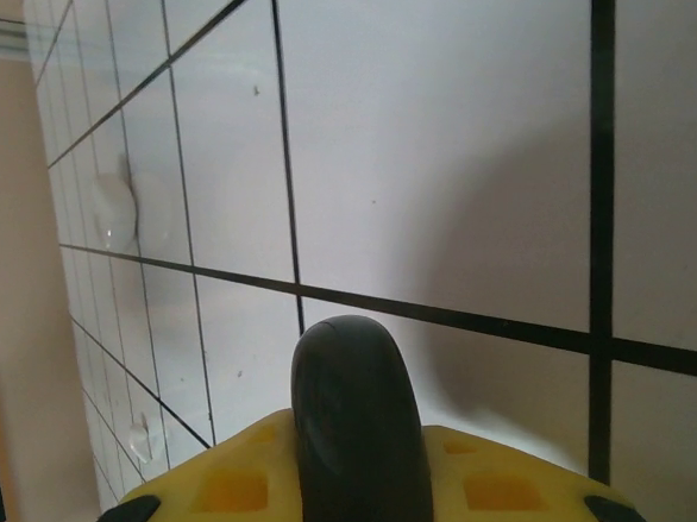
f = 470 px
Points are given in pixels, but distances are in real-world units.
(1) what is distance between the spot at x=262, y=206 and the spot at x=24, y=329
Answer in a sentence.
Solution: Taking depth into account, the spot at x=262, y=206 and the spot at x=24, y=329 are 675 mm apart.
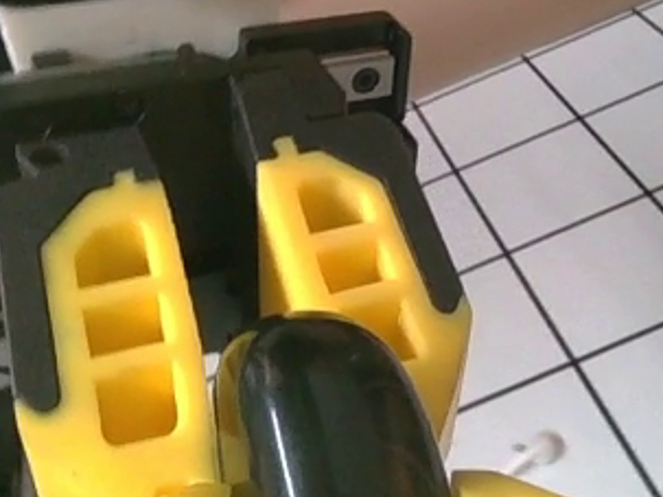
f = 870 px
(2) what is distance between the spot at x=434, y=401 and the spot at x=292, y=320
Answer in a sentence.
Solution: Taking depth into account, the spot at x=434, y=401 and the spot at x=292, y=320 are 37 mm apart.
